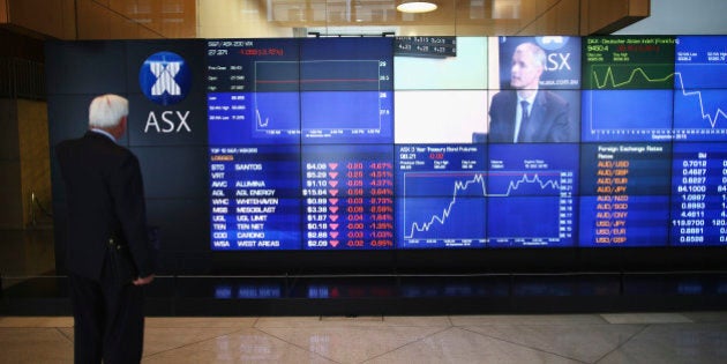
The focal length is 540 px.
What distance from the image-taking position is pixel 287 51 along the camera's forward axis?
610 cm

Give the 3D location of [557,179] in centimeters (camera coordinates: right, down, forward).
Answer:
(225, -3, 621)

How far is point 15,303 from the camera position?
5336 millimetres

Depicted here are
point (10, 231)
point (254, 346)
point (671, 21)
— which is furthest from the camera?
point (10, 231)

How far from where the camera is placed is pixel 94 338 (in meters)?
3.22

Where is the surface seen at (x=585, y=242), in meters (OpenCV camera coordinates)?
(2.60, 0.70, 6.27)

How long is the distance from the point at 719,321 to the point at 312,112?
15.2ft

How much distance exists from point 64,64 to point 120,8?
135 cm

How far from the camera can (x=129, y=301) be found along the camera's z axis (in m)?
3.18

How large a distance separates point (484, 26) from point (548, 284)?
125 inches

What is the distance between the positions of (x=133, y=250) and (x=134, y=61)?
376 cm

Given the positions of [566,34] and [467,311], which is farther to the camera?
[566,34]

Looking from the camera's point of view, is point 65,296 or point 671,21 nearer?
point 65,296

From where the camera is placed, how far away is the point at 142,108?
6.16 metres

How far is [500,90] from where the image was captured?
6121mm

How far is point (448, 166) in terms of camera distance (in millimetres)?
6191

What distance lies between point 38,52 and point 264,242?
9774 mm

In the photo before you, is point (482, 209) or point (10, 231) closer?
point (482, 209)

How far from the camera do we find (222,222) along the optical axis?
6.25 meters

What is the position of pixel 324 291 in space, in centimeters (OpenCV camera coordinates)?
(-40, 113, 554)

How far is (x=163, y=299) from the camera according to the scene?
5.36 m

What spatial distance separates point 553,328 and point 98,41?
573 cm

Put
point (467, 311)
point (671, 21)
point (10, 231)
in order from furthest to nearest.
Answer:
point (10, 231), point (671, 21), point (467, 311)
